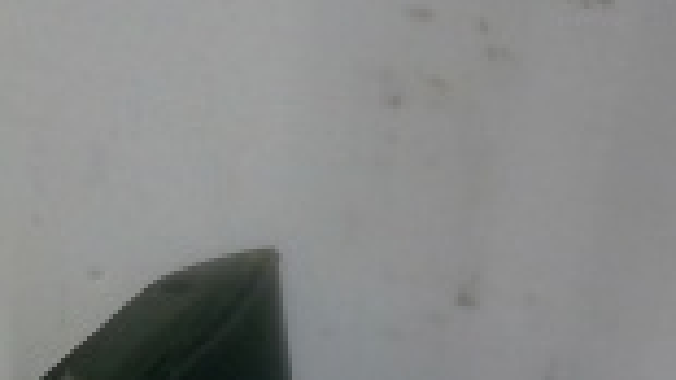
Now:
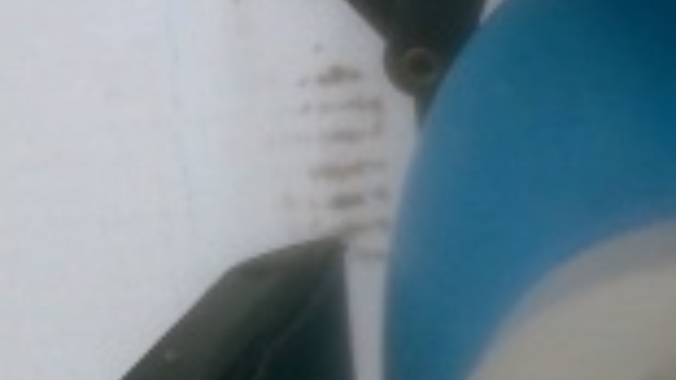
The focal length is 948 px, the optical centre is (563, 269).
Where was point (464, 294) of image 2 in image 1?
moved
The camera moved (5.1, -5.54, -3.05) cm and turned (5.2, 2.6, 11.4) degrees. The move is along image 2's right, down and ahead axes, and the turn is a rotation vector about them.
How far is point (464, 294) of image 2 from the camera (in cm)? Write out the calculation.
Match in image 1: it moved, so can't triangulate
Depth ≈ 8.2 cm
